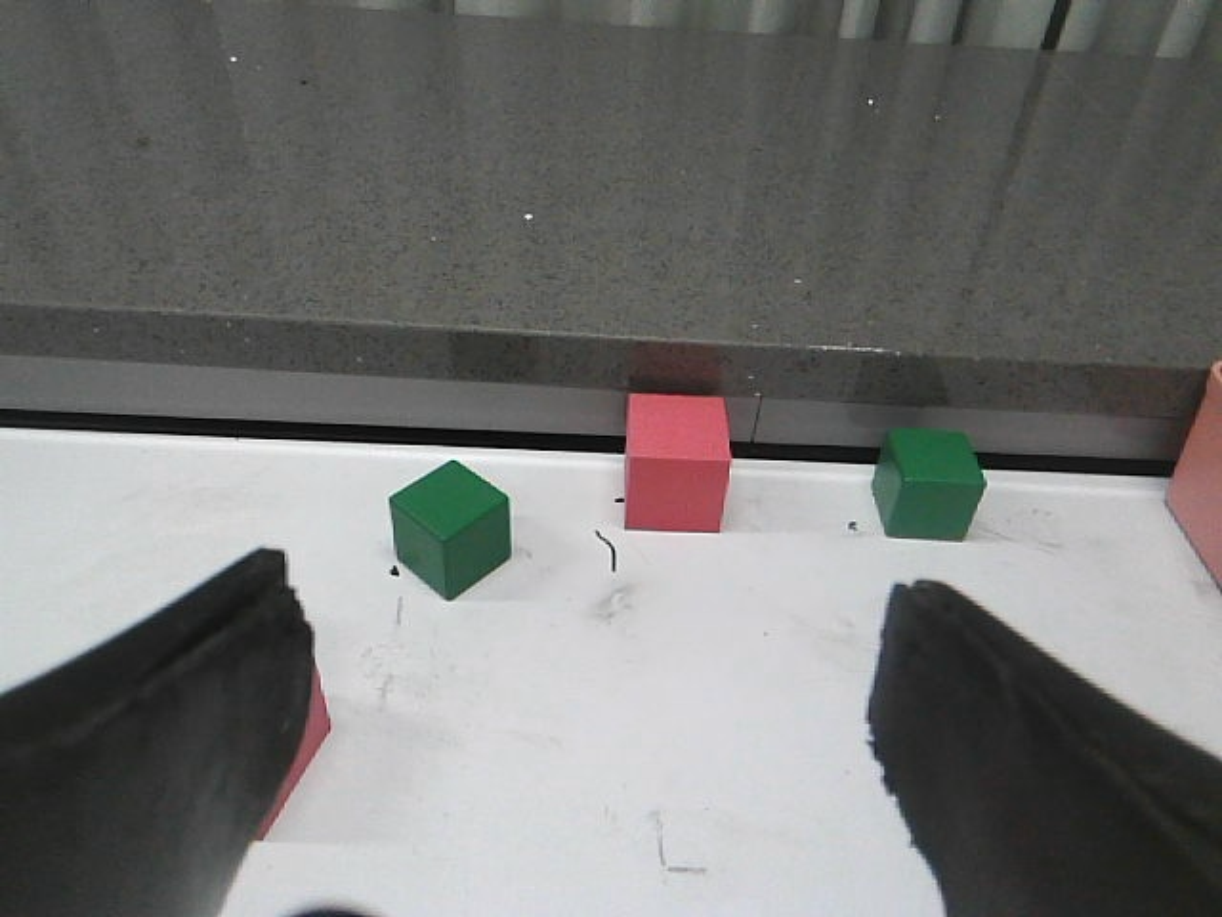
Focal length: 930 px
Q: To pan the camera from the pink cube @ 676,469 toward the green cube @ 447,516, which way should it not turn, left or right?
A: right
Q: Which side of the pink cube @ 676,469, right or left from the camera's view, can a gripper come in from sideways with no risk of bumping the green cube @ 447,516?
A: right
